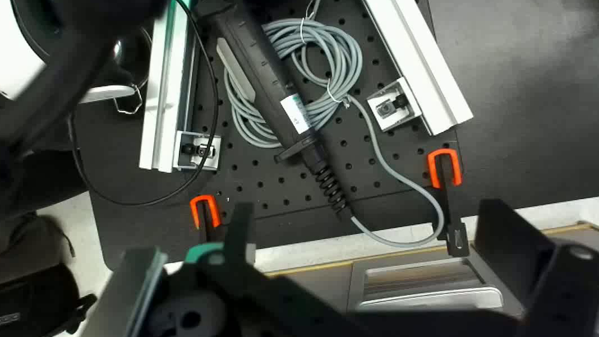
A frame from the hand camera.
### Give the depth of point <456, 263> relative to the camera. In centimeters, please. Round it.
Approx. 95 centimeters.

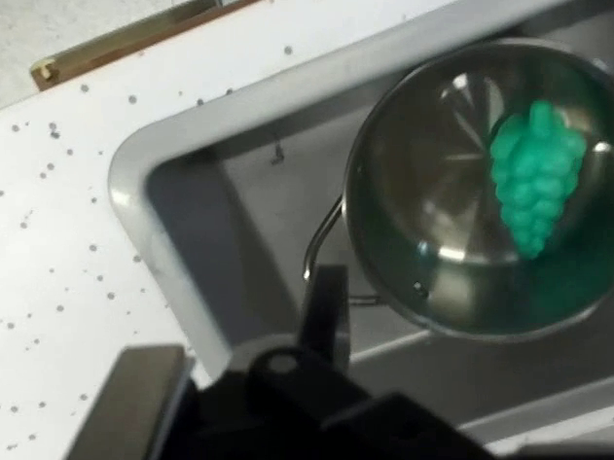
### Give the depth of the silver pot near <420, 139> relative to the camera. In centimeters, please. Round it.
Approx. 30 centimeters.

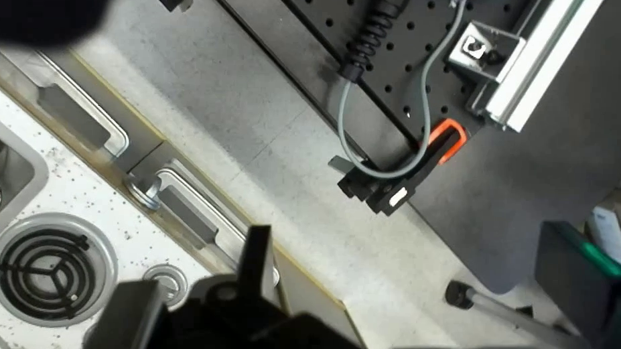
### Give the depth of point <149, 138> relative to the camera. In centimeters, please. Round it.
Approx. 92 centimeters.

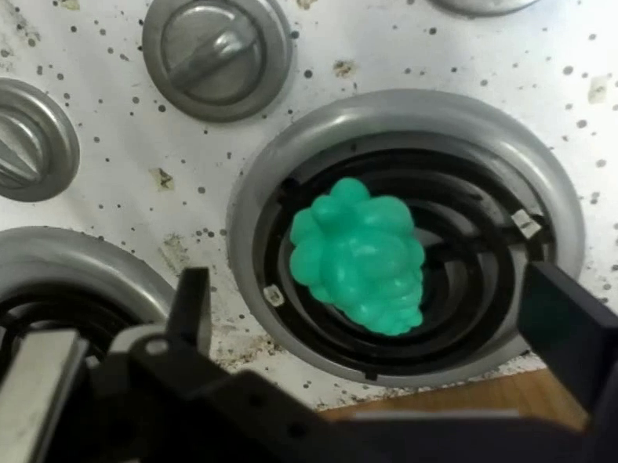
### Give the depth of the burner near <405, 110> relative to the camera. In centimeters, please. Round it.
Approx. 20 centimeters.

